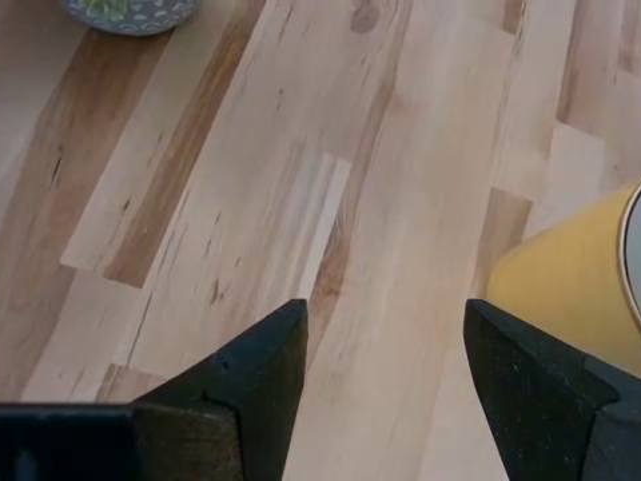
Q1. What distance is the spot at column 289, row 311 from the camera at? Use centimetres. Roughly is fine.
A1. Approximately 10 centimetres.

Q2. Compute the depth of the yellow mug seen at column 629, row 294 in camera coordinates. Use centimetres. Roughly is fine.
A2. Roughly 15 centimetres.

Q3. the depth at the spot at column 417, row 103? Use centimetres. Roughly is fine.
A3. 29 centimetres.

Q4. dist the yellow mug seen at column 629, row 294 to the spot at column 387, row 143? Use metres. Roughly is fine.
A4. They're about 0.17 metres apart.

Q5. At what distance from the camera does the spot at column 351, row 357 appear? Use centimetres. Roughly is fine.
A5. It's 24 centimetres away.

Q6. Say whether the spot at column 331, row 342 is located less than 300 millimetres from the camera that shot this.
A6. yes

